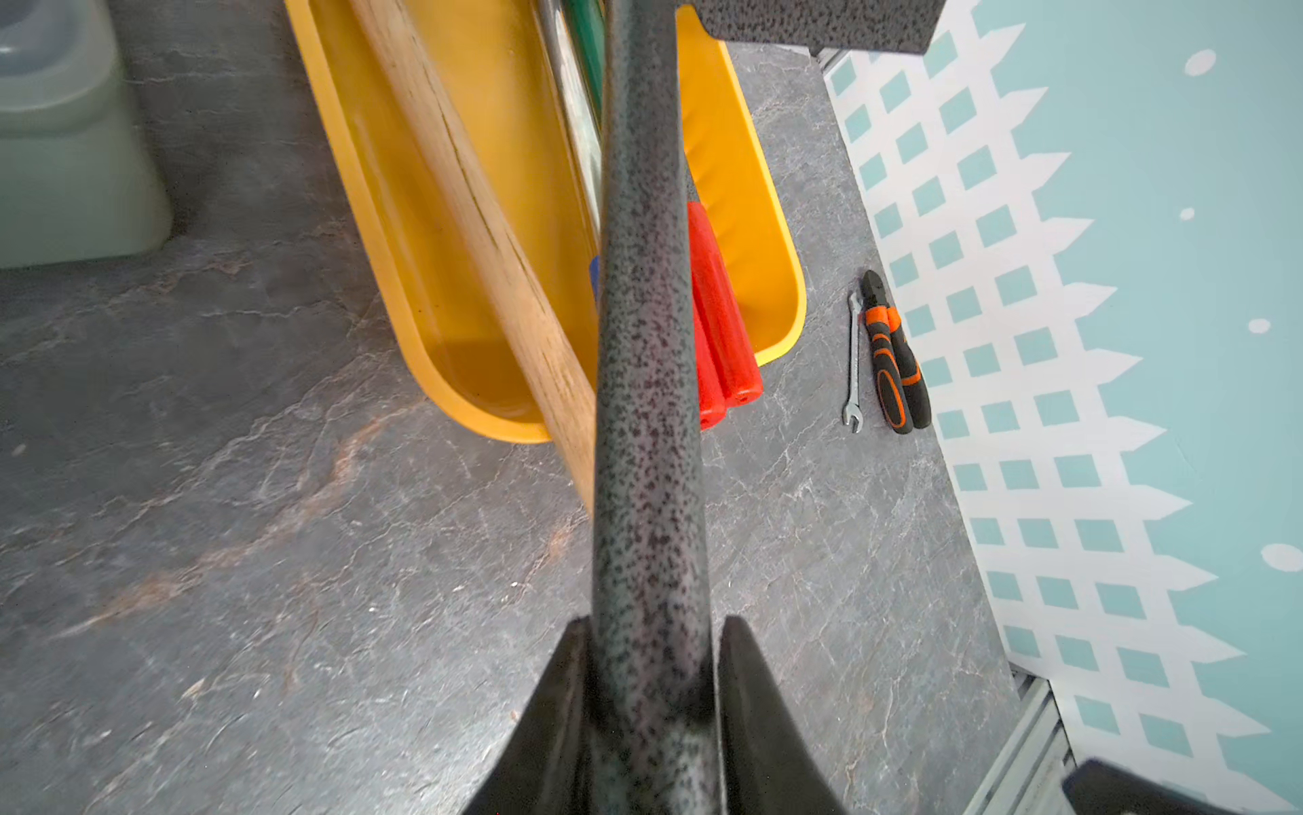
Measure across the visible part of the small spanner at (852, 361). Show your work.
Real size ≈ 13.6 cm
Endpoints: (852, 430), (853, 289)
Size in the image = sqrt((853 - 852)^2 + (430 - 289)^2) = 141 px
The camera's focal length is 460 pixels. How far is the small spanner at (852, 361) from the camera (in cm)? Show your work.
Depth = focal length * real size / size in the image = 460 * 13.6 / 141 = 44.4 cm
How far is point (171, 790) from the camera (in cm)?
17.1
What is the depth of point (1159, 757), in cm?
43.7
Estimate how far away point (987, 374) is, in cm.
49.8
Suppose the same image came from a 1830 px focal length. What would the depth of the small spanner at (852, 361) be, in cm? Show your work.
Depth = focal length * real size / size in the image = 1830 * 13.6 / 141 = 176.5 cm
